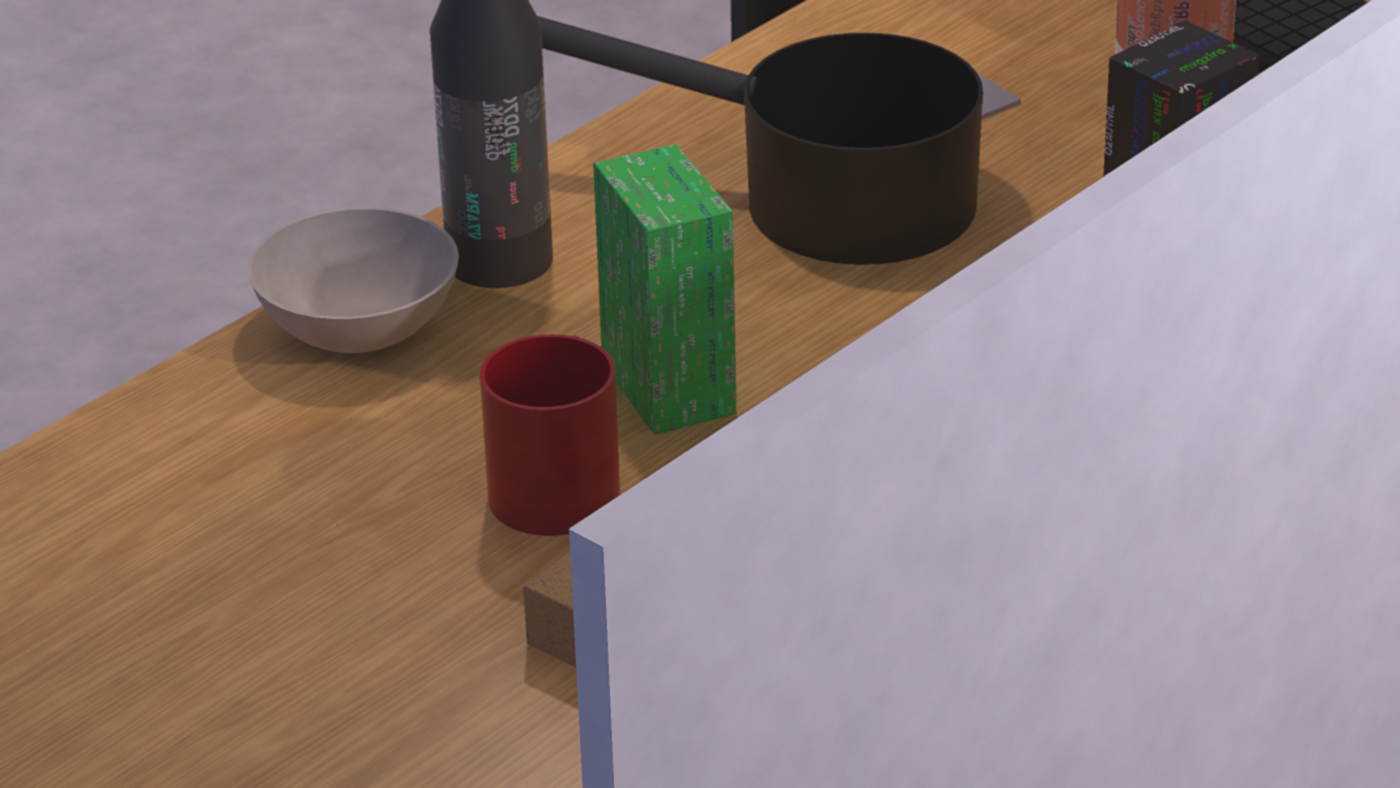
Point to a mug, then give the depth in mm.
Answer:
(549, 432), 2215 mm

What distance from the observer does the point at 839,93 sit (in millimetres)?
2625

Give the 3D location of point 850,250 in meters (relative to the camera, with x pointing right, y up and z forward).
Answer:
(0.106, 0.101, 2.512)

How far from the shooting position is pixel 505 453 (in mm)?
2236

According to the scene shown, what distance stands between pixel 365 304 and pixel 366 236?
51 millimetres

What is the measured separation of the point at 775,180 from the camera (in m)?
2.51

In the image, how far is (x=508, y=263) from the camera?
2493 mm

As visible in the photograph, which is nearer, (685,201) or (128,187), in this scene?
(685,201)

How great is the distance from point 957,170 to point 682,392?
300mm

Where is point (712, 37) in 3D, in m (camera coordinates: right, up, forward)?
(0.015, 0.429, 4.301)

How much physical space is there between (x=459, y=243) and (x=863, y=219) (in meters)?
0.28

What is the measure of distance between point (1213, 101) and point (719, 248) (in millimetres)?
347

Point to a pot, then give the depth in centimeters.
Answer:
[839, 111], 263.3 centimeters

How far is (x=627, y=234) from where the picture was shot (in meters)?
2.30

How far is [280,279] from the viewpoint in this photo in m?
2.47

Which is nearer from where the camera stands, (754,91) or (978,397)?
(978,397)

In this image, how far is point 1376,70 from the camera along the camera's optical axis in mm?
1884

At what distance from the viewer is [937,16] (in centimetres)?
282.1
